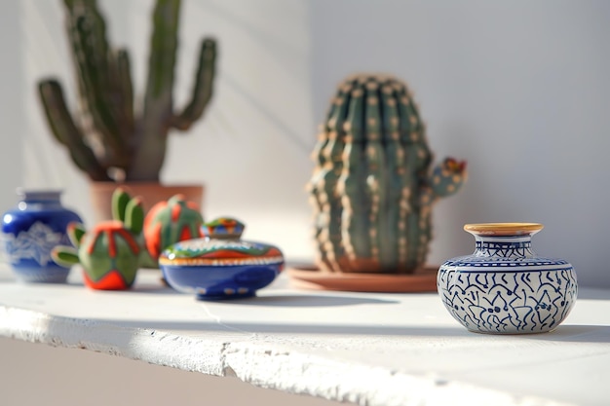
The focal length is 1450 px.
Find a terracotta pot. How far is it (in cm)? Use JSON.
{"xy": [141, 191], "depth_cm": 157.1}
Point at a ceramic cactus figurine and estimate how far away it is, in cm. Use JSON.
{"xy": [375, 180], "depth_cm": 127.7}
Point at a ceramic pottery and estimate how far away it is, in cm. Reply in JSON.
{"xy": [507, 282], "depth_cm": 99.2}
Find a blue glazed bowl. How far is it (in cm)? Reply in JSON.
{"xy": [220, 267], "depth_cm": 120.4}
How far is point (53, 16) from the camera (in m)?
2.123
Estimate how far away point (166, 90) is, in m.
1.619
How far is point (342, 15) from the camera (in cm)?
153.8
